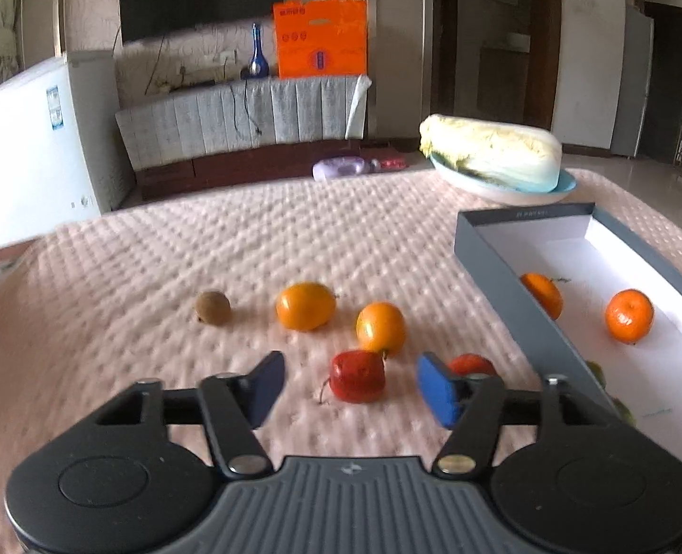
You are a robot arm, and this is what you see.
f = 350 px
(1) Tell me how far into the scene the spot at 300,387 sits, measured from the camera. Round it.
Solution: 0.20 meters.
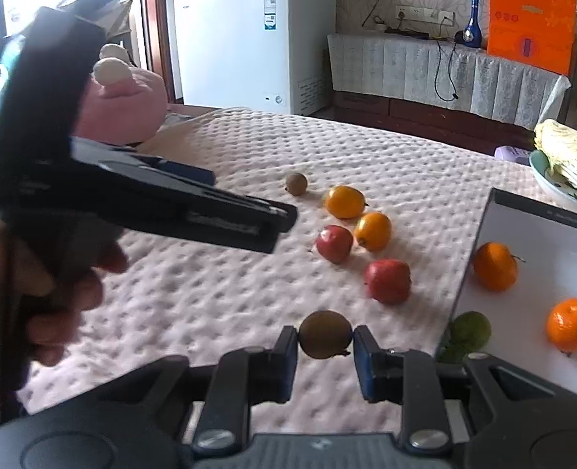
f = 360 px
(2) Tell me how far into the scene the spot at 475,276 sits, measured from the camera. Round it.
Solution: 0.27 meters.
